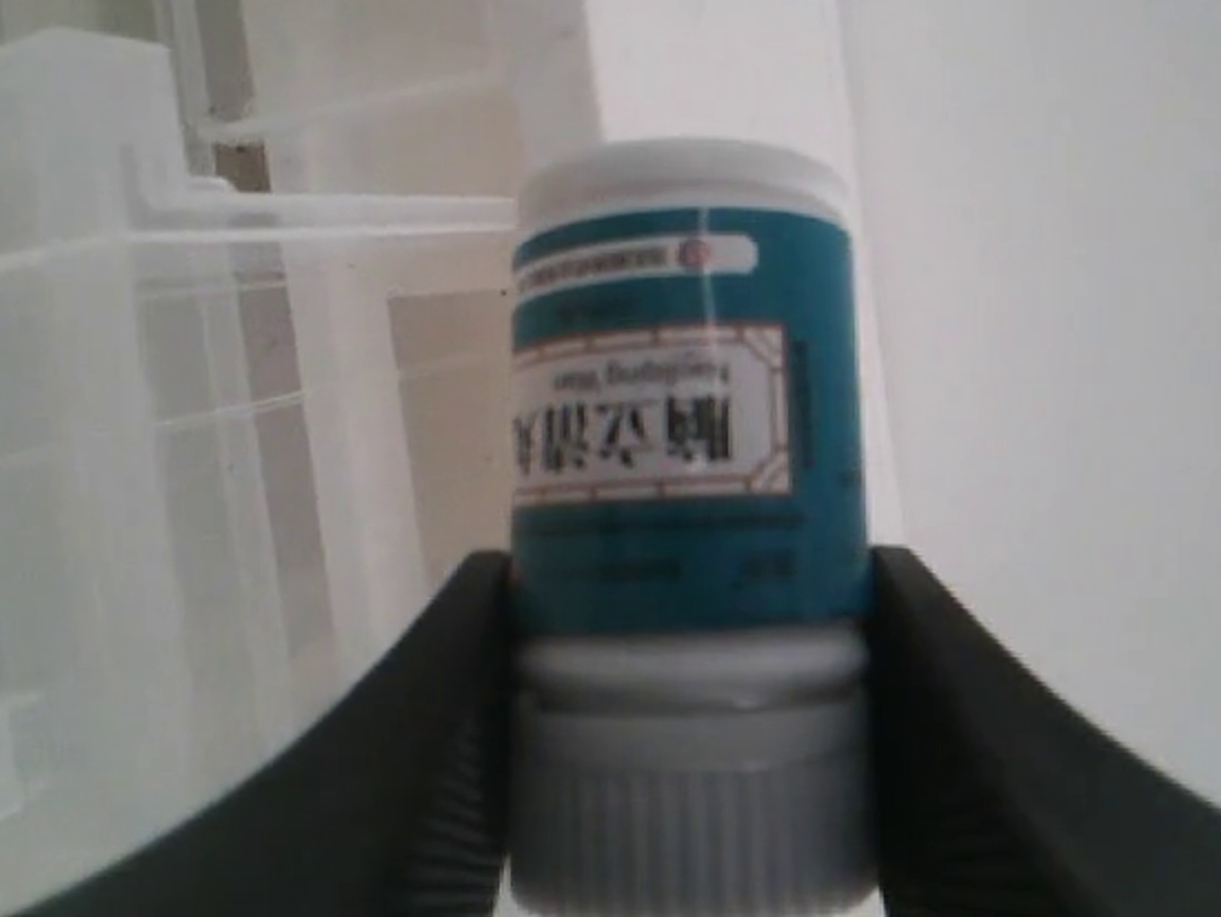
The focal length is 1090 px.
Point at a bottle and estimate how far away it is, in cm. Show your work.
Pixel: (689, 529)
Opposite edges: (513, 527), (864, 527)
Size in pixels = 864 - 513 = 351 px
True size ≈ 3.5 cm
Depth = focal length · true size / size in pixels = 1090 · 3.5 / 351 = 10.9 cm
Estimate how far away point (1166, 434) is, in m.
0.399
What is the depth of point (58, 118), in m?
0.139
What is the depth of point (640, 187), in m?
0.106
